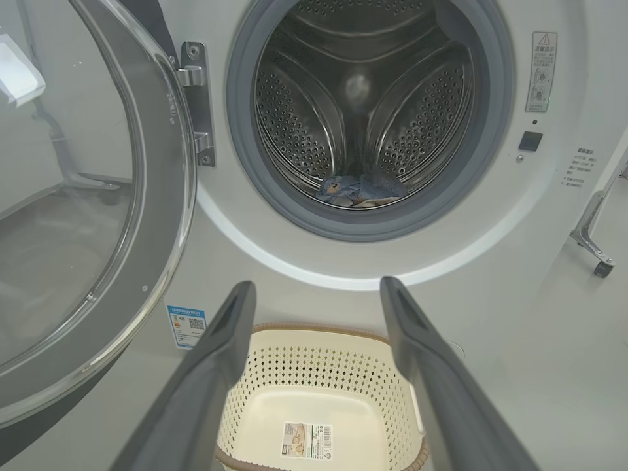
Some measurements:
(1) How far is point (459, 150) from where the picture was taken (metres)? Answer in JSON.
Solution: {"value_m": 0.409}
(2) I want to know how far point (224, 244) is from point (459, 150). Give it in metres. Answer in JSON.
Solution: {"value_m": 0.344}
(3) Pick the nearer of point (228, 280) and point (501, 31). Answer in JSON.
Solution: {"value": "point (501, 31)"}
